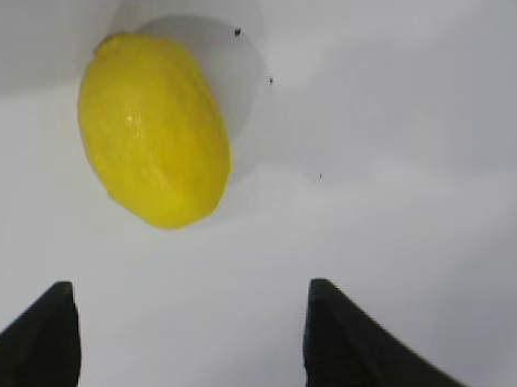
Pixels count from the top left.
the lemon near (154, 133) side relative to gripper (left/right):
Left.
fingertips to the lemon near (154, 133) along approach axis:
0.07 m.
